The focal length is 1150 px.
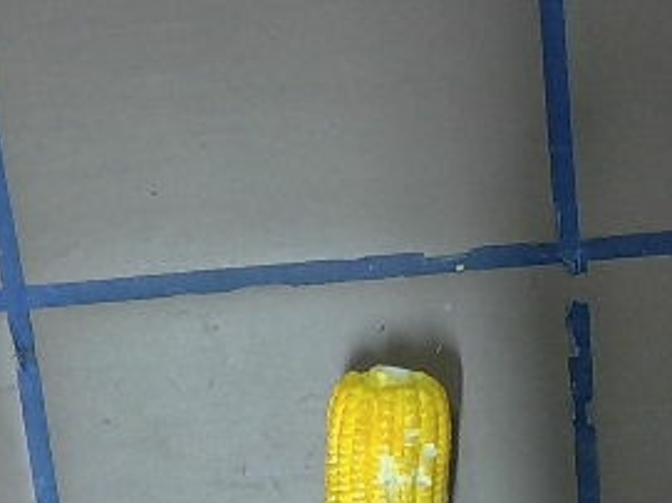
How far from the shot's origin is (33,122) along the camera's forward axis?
0.467 metres

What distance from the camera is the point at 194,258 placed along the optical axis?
18.61 inches

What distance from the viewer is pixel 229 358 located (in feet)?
1.571

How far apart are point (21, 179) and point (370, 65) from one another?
14.7cm

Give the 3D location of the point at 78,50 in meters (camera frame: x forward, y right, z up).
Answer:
(0.461, -0.100, 0.078)

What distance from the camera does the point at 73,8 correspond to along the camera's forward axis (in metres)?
0.458

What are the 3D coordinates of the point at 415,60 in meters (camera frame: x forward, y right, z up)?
(0.453, 0.031, 0.075)

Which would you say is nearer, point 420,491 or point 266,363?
point 420,491

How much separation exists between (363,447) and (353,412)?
0.014m

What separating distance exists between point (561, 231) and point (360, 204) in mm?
82

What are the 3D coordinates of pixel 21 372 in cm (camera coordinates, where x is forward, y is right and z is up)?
(48.6, -13.1, -5.1)

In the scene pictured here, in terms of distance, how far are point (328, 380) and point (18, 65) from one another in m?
0.175

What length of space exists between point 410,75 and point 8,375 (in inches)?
8.17

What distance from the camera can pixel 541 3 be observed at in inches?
17.54

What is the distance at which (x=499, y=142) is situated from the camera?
0.456 m

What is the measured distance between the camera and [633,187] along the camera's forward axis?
0.455m

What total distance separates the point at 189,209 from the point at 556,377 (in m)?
0.166

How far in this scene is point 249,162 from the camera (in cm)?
46.4

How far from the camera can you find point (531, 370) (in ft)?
1.546
